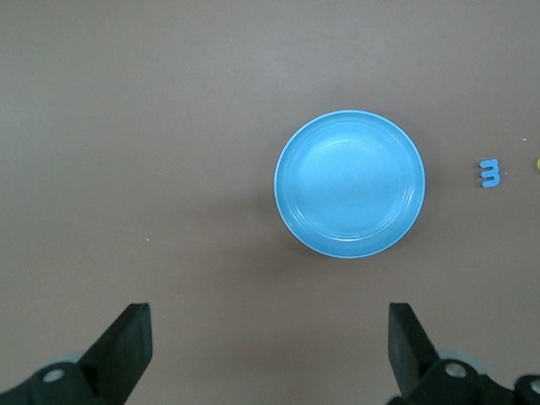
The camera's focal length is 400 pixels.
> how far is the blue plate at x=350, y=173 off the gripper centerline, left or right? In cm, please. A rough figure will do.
right: 8
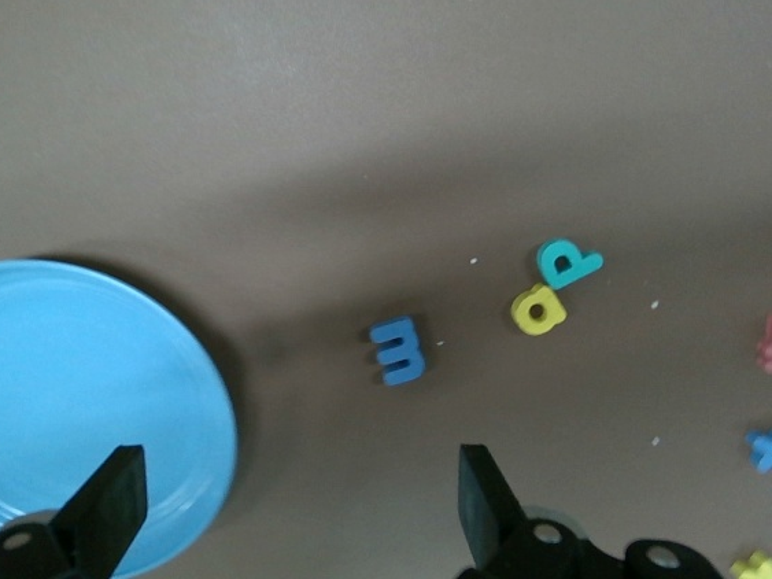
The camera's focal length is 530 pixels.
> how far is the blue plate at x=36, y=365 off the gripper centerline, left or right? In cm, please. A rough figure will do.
left: 16
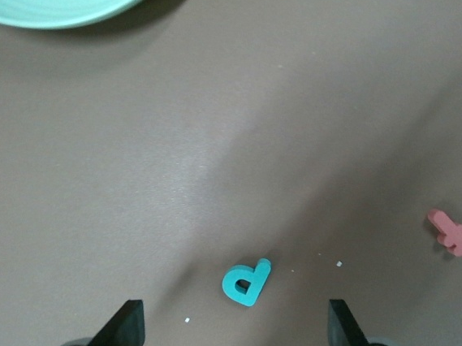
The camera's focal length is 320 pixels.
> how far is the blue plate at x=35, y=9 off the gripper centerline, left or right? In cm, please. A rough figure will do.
left: 12
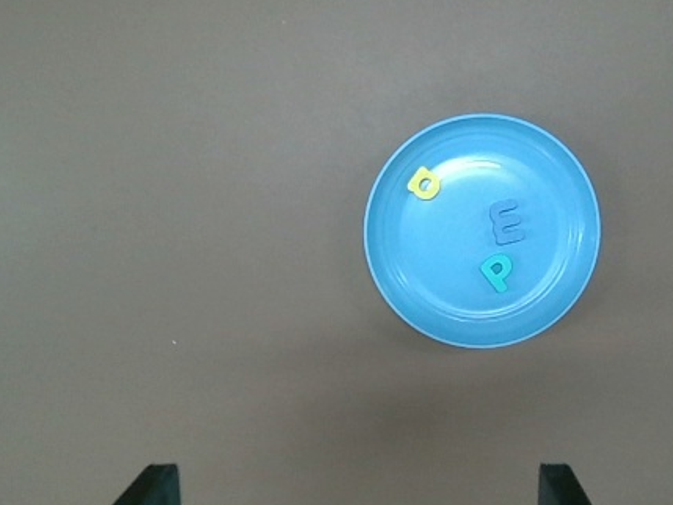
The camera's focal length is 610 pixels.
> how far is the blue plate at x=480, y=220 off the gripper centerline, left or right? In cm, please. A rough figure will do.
right: 8
